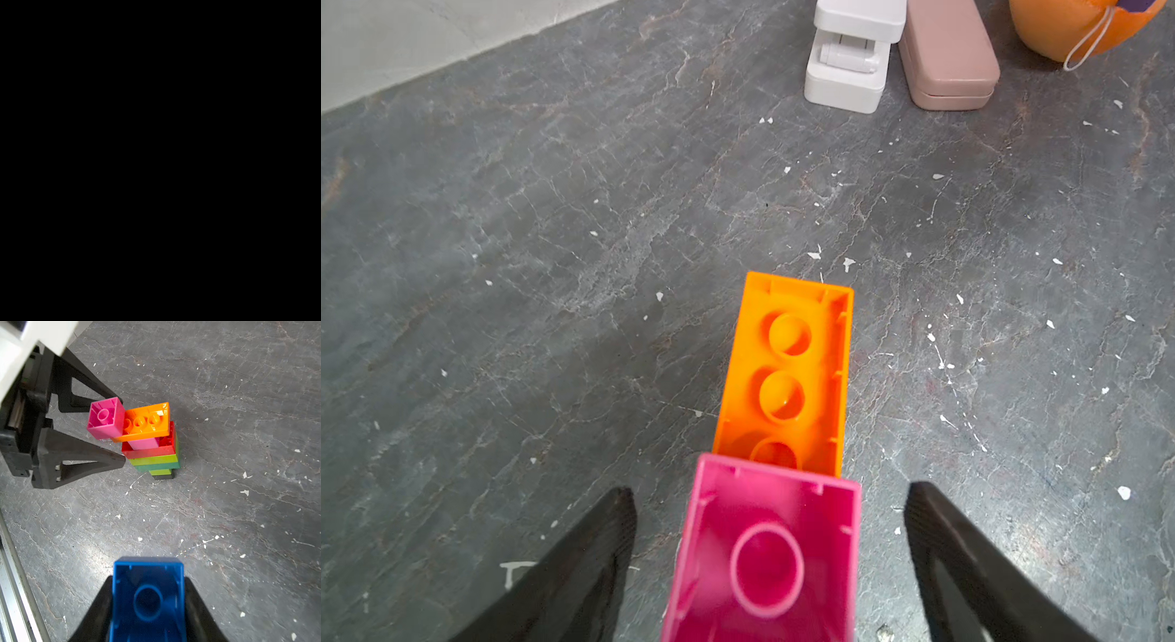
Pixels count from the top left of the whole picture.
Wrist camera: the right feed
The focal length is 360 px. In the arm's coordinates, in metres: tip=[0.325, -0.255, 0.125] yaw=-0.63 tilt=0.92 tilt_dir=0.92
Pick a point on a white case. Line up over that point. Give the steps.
White case: at (851, 65)
Where the gripper would land: (770, 509)
Error right in the picture ≈ 0.068 m
Error up in the picture ≈ 0.299 m
Picture right, in the arm's axes = (cos(yaw), sin(yaw)) = (cos(-0.63), sin(-0.63)) = (0.808, -0.589)
Picture up, in the arm's axes = (-sin(yaw), cos(yaw)) = (0.589, 0.808)
Move = error right × picture right + error up × picture up = 0.068 × (0.808, -0.589) + 0.299 × (0.589, 0.808) = (0.231, 0.202) m
New position = tip + move = (0.325, -0.255) + (0.231, 0.202) = (0.556, -0.053) m
Length of the move = √(0.231² + 0.202²) = 0.307 m
Lined up before moving (within 0.02 m)? 0.307 ≥ 0.02, so no
